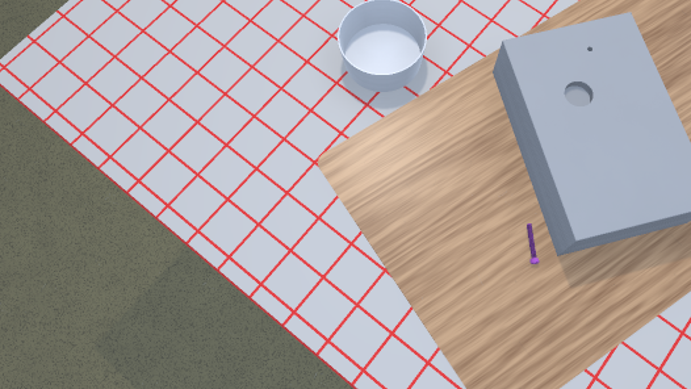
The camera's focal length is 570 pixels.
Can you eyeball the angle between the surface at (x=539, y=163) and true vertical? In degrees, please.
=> 0
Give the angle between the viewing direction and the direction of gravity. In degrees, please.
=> 19
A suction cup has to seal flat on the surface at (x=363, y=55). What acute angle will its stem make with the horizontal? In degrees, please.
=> 90
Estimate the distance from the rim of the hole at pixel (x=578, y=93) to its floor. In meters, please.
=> 0.009
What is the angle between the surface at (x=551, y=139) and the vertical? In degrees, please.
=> 90
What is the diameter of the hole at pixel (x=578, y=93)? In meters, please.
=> 0.025
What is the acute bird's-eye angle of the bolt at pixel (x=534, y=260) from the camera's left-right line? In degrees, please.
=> 88
